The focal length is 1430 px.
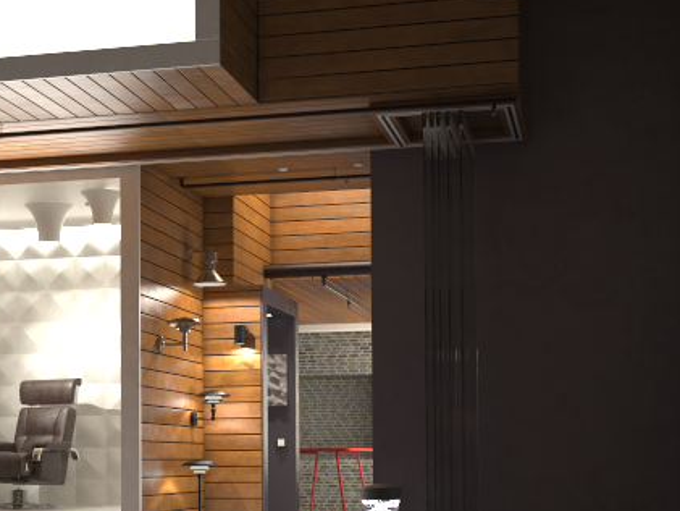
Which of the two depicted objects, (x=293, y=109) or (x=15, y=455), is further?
(x=15, y=455)

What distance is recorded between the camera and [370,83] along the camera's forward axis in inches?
353

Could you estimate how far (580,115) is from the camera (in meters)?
10.1

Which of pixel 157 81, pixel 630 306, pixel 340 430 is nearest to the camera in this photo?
pixel 157 81

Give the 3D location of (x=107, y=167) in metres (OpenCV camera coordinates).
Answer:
(-1.71, -0.65, 10.56)

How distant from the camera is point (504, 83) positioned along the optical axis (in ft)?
29.0

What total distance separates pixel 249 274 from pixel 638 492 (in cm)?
429

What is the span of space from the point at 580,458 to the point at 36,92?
434 centimetres

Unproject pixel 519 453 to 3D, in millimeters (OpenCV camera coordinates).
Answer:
(1232, 1362, 9886)

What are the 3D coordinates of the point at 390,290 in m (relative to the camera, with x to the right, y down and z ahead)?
(0.35, 0.25, 10.20)

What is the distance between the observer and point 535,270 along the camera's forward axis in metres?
10.0

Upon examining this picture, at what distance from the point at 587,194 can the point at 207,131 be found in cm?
262

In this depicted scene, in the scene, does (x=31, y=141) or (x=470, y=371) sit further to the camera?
(x=31, y=141)

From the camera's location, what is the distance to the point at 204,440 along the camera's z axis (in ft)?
39.1

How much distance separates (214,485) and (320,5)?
450 centimetres

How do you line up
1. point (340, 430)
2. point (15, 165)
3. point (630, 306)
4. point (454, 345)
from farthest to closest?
point (340, 430) → point (15, 165) → point (630, 306) → point (454, 345)

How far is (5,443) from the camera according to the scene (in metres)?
11.6

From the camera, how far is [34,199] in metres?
11.3

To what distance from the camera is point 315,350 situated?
65.1 ft

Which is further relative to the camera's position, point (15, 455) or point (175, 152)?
point (15, 455)

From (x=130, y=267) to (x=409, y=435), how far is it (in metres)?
2.37

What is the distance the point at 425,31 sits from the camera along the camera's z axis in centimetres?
896

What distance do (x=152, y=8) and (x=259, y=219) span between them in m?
3.27
